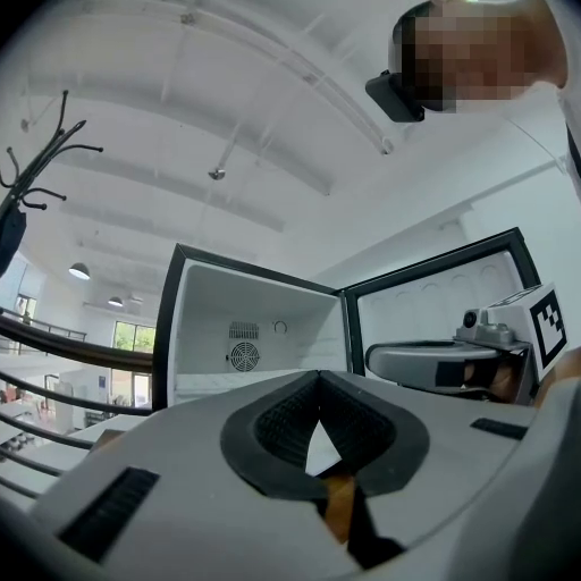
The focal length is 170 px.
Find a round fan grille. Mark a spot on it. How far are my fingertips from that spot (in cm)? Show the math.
Where the fingertips would meet: at (328, 367), depth ≈ 11.0 cm
Round fan grille: at (245, 356), depth ≈ 47.2 cm
Forward = object depth − fingertip depth = 47.2 − 11.0 = 36.2 cm
Right of the fingertips ≈ -22.0 cm
Down from the fingertips ≈ 15.1 cm
Straight-line distance = √(forward² + right² + down²) = √(36.2² + (-22.0)² + 15.1²) = 45.0 cm
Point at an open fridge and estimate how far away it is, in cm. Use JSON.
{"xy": [252, 330], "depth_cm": 51.2}
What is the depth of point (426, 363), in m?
0.108
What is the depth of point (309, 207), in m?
3.685
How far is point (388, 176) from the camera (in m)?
2.411
